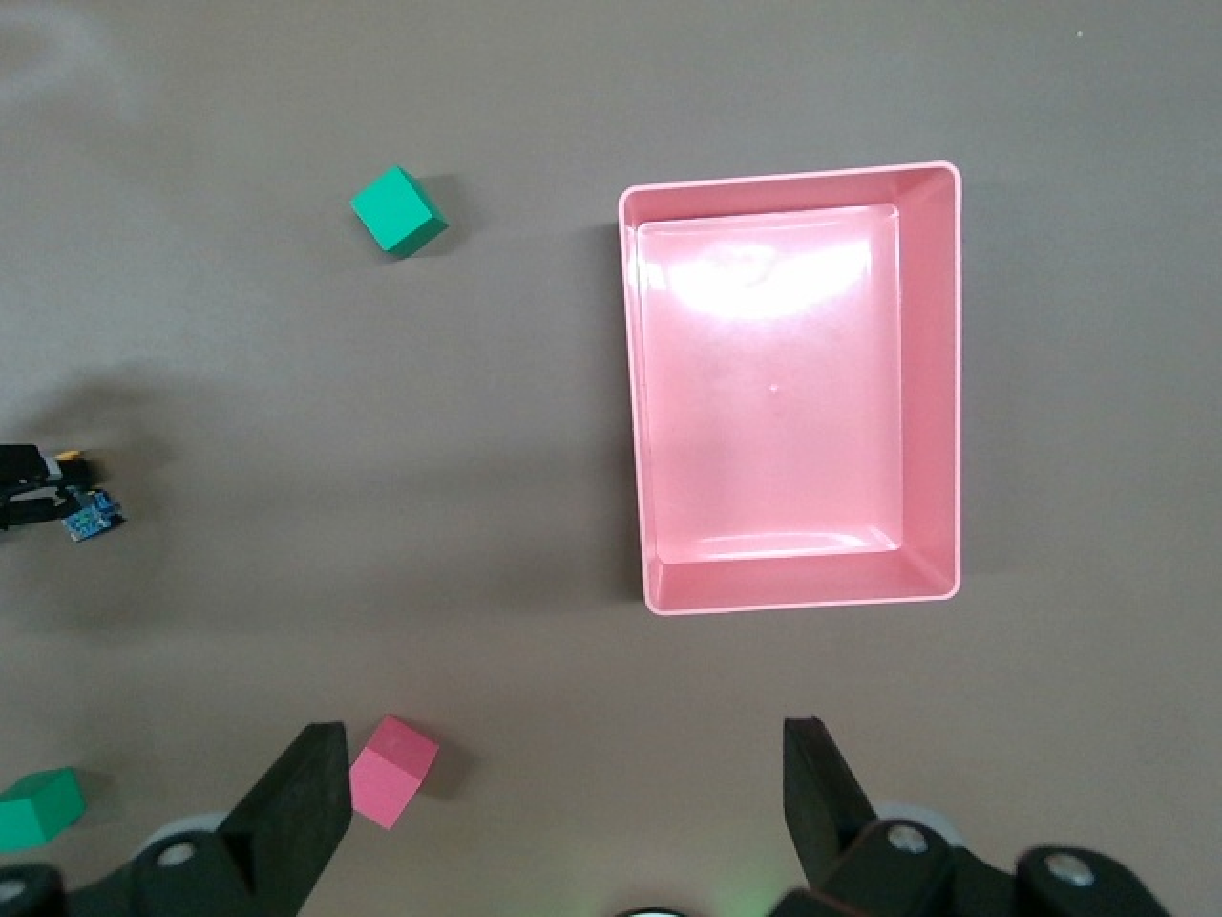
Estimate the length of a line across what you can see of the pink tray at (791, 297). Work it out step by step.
Real size ≈ 32.6 cm
Opposite edges: (788, 176), (812, 604)
Size in the image = √((812 − 788)² + (604 − 176)²) = 429 px
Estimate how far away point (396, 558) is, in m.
0.684
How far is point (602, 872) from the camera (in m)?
0.730
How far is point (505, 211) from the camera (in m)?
0.626
